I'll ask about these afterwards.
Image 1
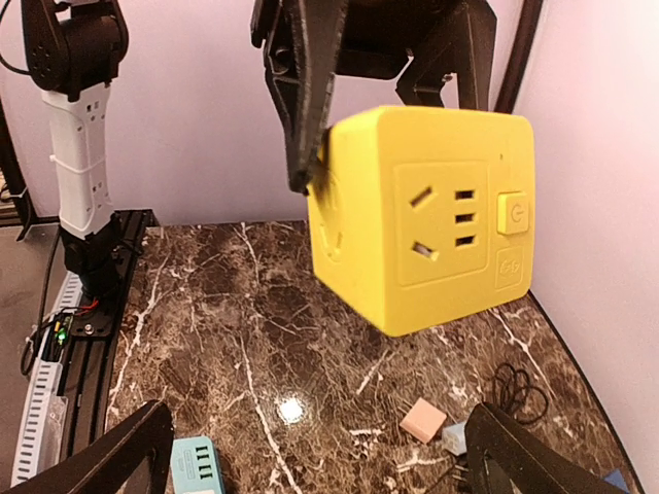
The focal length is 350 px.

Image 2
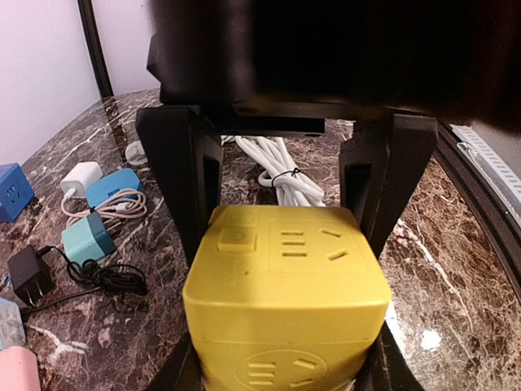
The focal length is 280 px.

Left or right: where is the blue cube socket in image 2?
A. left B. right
A. left
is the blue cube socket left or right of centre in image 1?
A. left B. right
A. left
